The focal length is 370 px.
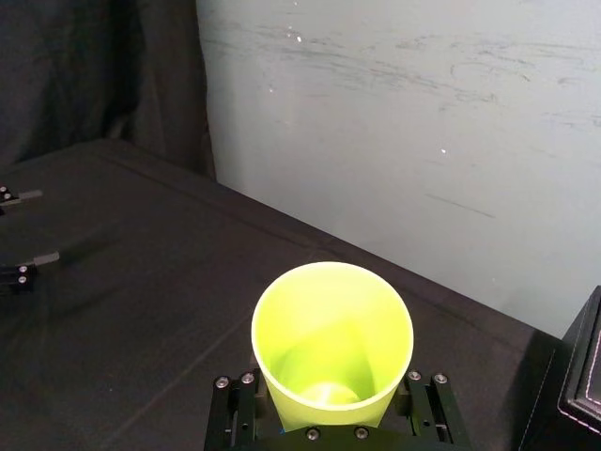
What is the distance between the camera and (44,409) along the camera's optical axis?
0.312 meters

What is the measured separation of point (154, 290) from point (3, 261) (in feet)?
0.705

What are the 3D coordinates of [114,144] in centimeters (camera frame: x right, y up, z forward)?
(-38.6, 17.7, 74.7)

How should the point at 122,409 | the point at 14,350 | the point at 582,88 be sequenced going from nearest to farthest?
1. the point at 122,409
2. the point at 14,350
3. the point at 582,88

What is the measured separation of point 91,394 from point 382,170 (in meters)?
0.584

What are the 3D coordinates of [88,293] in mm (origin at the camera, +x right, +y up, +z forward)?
(-246, -71, 420)

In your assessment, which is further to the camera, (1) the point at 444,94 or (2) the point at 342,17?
(2) the point at 342,17

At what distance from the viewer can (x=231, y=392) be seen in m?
0.150

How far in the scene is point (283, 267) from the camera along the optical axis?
0.455m

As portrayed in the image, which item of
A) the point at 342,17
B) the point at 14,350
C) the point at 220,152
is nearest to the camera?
the point at 14,350

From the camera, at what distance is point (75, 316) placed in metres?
0.393

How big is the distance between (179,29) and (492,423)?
0.795 metres

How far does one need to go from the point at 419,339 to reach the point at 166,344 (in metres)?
0.251

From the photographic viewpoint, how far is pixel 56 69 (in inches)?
25.72

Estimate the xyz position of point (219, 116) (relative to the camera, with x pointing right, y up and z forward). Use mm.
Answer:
(-224, 302, 973)

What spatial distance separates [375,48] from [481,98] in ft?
0.636

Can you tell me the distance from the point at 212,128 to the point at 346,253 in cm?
69.5

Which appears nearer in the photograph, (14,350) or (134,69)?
(14,350)

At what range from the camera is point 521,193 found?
1.869 ft

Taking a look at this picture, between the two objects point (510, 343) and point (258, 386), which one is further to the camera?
point (510, 343)

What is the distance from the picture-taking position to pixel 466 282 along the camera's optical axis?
71.3 cm

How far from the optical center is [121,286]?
16.90 inches

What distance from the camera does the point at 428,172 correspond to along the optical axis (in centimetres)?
65.6
